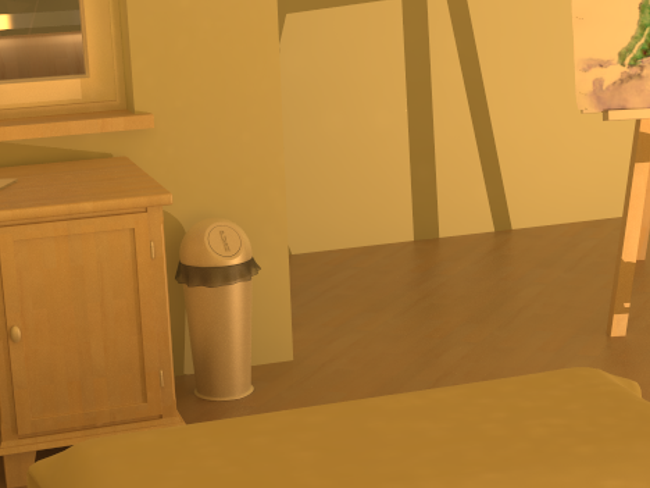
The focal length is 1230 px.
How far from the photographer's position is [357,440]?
7.28 feet

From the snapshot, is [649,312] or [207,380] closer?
[207,380]

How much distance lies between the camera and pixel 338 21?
5.28 meters

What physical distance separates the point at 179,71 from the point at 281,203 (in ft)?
1.73

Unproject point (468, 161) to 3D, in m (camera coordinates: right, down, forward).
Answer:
(0.65, -0.37, 5.61)

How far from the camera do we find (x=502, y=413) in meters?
2.32

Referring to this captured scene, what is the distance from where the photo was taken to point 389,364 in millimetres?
3925

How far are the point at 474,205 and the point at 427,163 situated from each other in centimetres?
31

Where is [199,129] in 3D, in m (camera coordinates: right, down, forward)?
(-0.38, -0.35, 3.75)

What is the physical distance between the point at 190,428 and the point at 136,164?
1.57 meters

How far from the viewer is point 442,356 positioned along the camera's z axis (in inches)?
157

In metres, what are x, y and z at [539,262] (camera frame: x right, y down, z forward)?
(0.88, 0.07, 5.14)

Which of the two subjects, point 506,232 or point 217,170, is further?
point 506,232

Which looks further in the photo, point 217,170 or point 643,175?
point 643,175

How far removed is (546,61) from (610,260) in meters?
1.04

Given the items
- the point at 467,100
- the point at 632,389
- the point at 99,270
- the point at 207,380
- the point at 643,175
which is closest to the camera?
the point at 632,389

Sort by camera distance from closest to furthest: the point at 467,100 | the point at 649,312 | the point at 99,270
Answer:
the point at 99,270 → the point at 649,312 → the point at 467,100

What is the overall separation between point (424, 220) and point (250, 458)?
11.6ft

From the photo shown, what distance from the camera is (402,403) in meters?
2.39

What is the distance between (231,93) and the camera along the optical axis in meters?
3.75

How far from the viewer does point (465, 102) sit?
5546mm

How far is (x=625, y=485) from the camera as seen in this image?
2.00m

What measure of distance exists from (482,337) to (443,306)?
1.28 ft
